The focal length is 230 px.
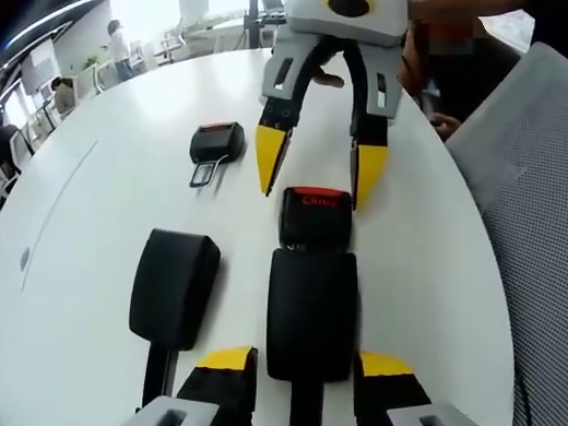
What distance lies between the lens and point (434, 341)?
118 millimetres

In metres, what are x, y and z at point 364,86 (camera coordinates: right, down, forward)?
(0.056, -0.095, 0.145)

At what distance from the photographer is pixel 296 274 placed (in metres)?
0.122

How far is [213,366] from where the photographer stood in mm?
78

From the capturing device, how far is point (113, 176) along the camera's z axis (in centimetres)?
23.5

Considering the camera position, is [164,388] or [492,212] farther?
[492,212]

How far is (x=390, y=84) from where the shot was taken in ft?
0.454

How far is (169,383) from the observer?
0.354 feet

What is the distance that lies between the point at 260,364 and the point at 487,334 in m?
0.180

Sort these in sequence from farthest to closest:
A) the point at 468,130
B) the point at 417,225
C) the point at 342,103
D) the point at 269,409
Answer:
the point at 342,103 → the point at 468,130 → the point at 417,225 → the point at 269,409

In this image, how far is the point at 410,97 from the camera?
344 millimetres

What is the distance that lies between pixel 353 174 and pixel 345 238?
0.050 metres

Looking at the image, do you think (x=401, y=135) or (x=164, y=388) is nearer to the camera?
(x=164, y=388)

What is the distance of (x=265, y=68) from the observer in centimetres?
15.0

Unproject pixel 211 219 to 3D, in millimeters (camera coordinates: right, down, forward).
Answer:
(-60, 4, 186)

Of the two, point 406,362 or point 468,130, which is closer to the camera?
point 406,362

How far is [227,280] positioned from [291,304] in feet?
0.195

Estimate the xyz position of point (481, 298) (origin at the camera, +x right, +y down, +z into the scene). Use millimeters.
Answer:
(164, 67, 130)

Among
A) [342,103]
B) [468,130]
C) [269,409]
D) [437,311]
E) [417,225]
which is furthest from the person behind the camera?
[342,103]

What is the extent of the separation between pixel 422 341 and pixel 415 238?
0.084m

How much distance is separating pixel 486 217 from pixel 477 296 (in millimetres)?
115

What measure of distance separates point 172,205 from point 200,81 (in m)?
0.339

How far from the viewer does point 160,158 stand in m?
0.242
